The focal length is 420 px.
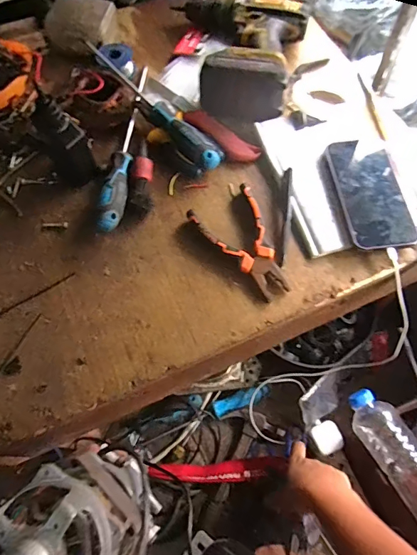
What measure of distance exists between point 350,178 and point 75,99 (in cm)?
38.2

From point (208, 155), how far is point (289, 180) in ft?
0.357

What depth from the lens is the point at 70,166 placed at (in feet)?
1.753

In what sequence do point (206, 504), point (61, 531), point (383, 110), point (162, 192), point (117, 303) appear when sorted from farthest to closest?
point (206, 504)
point (383, 110)
point (162, 192)
point (117, 303)
point (61, 531)

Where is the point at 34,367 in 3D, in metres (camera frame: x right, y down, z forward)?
(-0.187, 0.097, 0.451)

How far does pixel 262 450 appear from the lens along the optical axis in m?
0.706

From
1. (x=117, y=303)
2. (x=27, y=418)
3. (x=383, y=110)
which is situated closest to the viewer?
(x=27, y=418)

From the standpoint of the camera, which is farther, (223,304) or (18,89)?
(18,89)

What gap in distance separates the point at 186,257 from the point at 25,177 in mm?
248

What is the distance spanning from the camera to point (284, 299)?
1.560ft

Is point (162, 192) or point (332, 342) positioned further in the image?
point (332, 342)

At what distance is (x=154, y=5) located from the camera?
0.702m

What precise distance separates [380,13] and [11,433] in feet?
2.922

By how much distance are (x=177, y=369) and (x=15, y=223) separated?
0.278 m

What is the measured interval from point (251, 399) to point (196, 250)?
317 mm

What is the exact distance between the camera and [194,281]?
49.2 cm

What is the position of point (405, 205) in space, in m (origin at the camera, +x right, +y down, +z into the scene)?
(0.238, -0.087, 0.501)

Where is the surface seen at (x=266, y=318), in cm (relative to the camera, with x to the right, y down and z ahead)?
(6.5, 4.5, 46.8)

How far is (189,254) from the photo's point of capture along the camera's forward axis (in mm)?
506

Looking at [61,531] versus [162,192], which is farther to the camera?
[162,192]

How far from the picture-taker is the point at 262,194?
538 mm

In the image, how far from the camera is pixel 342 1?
745mm

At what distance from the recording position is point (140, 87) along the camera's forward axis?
620 mm
